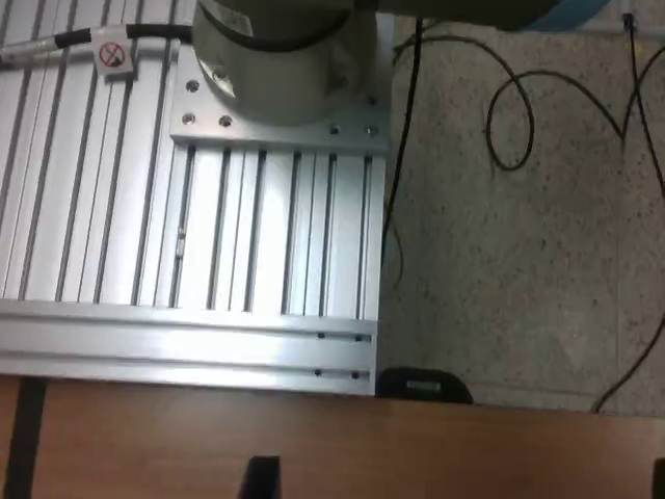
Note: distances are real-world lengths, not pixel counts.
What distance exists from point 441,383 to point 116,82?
0.56m

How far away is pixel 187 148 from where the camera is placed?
540 millimetres

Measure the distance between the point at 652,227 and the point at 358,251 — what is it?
41.54 inches

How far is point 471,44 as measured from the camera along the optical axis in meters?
1.45

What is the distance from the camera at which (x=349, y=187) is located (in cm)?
53.6

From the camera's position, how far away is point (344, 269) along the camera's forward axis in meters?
0.52

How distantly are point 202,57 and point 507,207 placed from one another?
98.4 cm

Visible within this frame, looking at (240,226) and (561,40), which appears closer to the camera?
(240,226)

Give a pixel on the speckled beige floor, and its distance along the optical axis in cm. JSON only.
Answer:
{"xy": [520, 259], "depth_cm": 133.3}

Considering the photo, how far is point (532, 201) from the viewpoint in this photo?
4.472ft

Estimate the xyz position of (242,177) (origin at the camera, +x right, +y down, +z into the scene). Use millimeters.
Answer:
(-75, -63, 537)

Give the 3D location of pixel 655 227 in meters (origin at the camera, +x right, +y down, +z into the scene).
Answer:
(0.681, -0.051, 1.352)

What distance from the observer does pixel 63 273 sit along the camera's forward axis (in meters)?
0.52

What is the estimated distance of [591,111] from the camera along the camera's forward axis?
1408mm

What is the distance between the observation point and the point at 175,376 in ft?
1.66

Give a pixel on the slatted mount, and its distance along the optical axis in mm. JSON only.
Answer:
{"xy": [187, 251], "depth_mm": 523}

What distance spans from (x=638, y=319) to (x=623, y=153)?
1.183 ft

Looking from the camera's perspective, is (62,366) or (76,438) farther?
(76,438)

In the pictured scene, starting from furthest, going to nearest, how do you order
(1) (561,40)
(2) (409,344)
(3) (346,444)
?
(1) (561,40)
(2) (409,344)
(3) (346,444)
